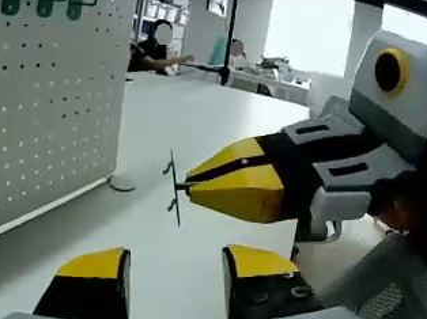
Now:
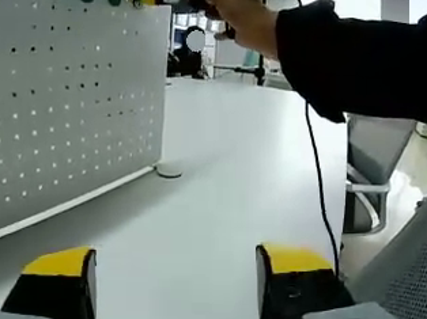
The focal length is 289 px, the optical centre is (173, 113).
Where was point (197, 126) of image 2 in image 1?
[155, 132]
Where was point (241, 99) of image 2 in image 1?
[201, 101]
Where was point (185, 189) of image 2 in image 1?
[140, 201]
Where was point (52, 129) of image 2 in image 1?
[5, 148]
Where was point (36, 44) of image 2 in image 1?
out of view
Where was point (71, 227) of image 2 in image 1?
[25, 243]
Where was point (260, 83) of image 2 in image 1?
[223, 82]
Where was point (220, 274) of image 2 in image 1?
[167, 299]
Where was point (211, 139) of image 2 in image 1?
[168, 147]
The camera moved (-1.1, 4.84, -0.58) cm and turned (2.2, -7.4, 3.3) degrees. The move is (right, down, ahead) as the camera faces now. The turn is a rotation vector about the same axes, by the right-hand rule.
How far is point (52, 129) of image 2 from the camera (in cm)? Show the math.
In image 1: (5, 148)
Lens distortion: too large to triangulate
Estimated depth ≈ 35.1 cm
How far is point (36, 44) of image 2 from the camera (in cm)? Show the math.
In image 1: out of view, so can't triangulate
Estimated depth ≈ 30.6 cm
